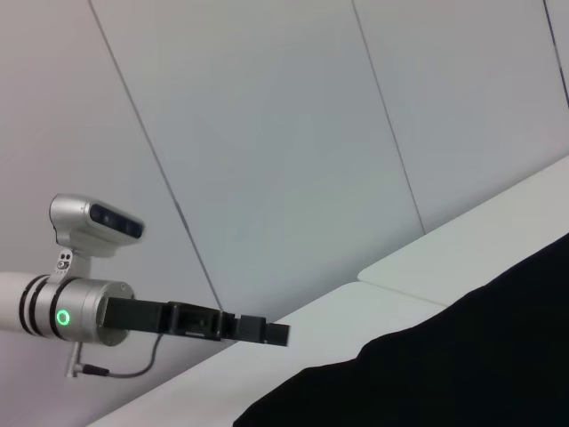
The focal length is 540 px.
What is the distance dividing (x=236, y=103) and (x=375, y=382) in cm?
45.6

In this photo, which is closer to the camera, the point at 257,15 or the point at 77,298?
the point at 77,298

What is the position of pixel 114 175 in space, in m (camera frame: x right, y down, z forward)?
(-0.246, -0.055, 0.758)

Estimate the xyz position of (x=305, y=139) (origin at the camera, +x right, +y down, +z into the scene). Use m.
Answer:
(0.025, -0.122, 0.861)

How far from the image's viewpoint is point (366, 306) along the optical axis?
0.760m

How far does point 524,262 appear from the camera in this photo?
694mm

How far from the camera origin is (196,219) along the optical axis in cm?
81.2

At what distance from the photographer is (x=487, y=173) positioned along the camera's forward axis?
3.300 feet

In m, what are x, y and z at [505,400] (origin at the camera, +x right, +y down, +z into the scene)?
(0.186, 0.160, 0.469)

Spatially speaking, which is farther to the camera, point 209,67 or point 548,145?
point 548,145

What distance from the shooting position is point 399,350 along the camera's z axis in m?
0.605

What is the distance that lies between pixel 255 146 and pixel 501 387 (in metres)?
0.495

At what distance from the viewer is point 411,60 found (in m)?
0.911

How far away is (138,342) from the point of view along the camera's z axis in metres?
0.800

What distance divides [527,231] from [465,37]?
367 mm

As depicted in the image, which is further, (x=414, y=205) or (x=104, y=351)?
(x=414, y=205)

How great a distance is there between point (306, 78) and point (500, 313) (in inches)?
17.93

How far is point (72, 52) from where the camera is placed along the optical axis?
0.718 m

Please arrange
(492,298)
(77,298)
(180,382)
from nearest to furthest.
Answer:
(77,298), (492,298), (180,382)

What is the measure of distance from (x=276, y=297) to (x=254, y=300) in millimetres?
37

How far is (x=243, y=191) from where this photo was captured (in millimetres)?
834

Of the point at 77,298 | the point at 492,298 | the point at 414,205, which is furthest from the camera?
the point at 414,205

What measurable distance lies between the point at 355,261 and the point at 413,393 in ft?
1.360
